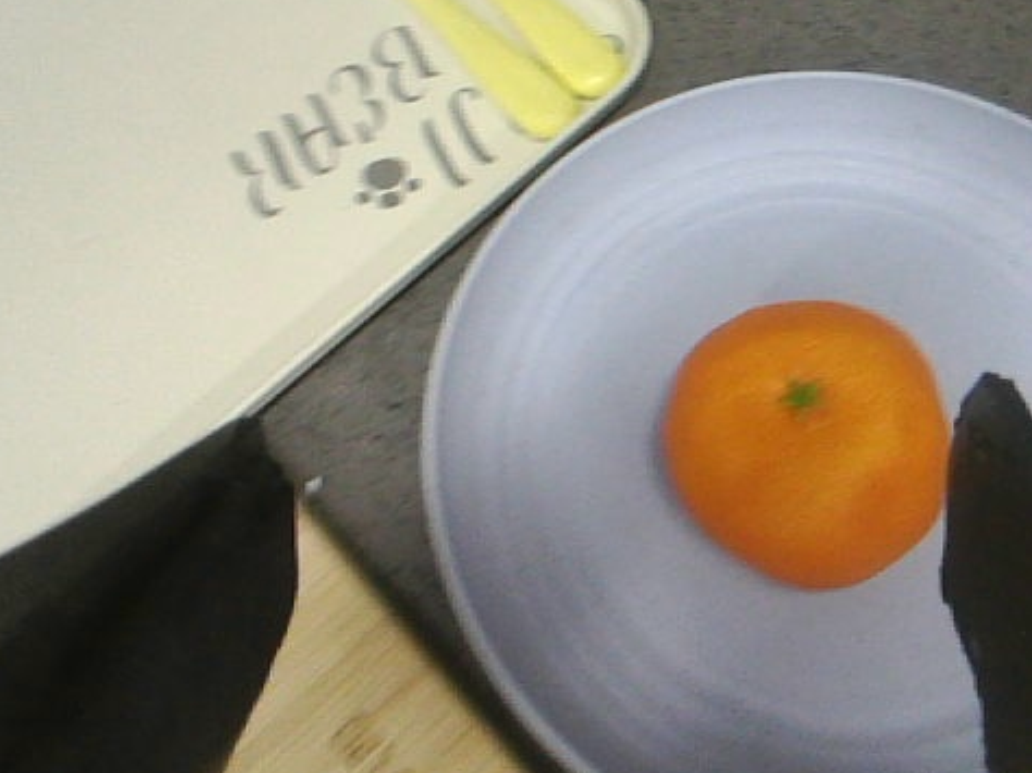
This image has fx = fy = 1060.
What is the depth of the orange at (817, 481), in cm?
25.2
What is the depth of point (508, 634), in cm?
29.1
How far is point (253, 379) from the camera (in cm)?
31.9
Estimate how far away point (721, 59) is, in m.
0.37
